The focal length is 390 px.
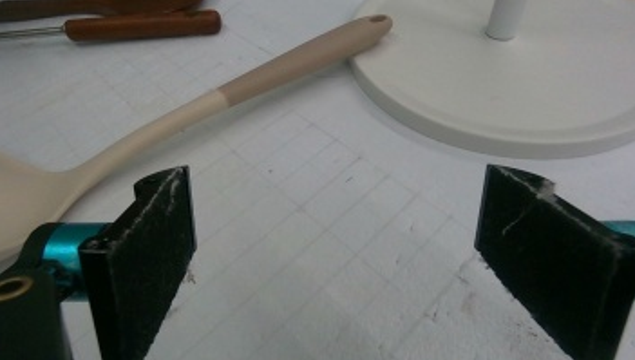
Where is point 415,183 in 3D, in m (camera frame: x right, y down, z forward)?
(0.052, 0.002, 0.213)

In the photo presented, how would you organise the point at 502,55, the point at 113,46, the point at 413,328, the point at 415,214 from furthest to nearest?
the point at 113,46, the point at 502,55, the point at 415,214, the point at 413,328

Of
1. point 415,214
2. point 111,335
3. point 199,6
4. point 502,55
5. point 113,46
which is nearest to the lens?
point 111,335

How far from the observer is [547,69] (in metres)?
0.25

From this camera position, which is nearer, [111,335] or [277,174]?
[111,335]

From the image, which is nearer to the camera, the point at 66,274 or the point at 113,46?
the point at 66,274

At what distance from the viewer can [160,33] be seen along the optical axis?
30.9cm

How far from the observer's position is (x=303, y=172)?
8.69 inches

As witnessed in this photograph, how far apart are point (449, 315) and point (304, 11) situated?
0.862 ft

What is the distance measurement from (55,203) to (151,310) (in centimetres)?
17.0

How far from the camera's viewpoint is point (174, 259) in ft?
0.28

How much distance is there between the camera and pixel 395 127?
23.9cm

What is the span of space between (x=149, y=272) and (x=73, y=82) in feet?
0.90

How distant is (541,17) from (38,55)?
1.282 feet

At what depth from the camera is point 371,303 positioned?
0.17m

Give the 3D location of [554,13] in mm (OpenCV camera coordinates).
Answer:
(168, -119, 286)

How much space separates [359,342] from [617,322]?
0.11 meters

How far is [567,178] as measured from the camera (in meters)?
0.21

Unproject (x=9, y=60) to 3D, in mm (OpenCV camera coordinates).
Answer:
(-255, -99, 307)

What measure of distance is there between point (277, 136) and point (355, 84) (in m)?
0.07

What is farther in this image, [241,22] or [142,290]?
[241,22]

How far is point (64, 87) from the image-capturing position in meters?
0.28

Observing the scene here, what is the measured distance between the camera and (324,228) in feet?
0.65
